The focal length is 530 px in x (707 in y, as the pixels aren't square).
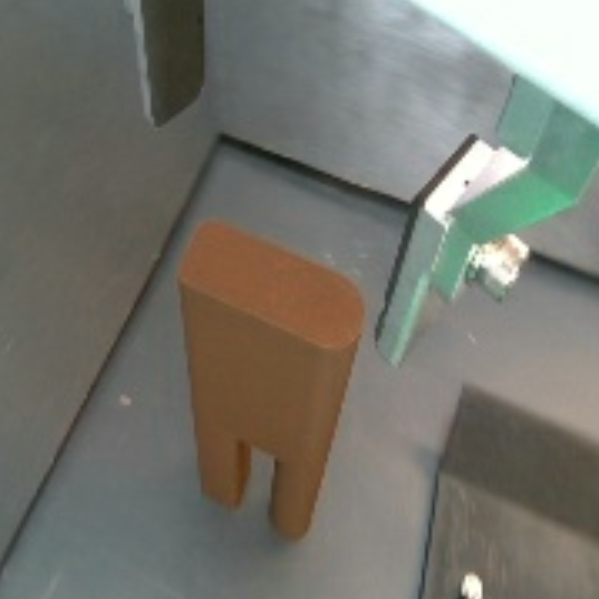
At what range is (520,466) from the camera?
301 millimetres

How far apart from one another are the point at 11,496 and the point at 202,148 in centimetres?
23.0

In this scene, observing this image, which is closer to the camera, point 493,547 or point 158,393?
point 493,547

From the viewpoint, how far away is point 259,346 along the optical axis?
180 mm

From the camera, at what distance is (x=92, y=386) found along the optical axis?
31.5cm

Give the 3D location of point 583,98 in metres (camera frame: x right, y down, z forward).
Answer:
(0.037, -0.020, 0.073)

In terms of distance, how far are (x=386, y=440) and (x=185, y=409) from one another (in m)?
0.122

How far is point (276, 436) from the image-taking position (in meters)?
0.215

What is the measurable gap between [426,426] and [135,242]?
0.207m

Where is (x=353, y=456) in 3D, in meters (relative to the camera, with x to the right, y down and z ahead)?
(0.031, 0.070, 0.315)

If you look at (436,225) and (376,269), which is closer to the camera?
(436,225)

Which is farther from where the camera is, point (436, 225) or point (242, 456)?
point (242, 456)

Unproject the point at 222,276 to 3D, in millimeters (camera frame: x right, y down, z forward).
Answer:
(-26, -6, 176)

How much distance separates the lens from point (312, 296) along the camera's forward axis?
0.576ft

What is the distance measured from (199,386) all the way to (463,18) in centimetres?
16.1

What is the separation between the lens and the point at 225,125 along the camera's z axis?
0.415 metres

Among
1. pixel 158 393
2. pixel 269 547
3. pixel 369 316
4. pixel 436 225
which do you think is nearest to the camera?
pixel 436 225

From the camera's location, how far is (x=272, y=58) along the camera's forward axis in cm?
40.6

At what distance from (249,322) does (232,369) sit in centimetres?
2.7

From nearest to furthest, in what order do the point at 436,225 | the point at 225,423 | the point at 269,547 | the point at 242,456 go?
the point at 436,225
the point at 225,423
the point at 242,456
the point at 269,547

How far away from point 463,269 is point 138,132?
11.68 inches

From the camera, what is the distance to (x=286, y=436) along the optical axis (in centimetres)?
21.2

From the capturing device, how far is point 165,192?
0.369 metres
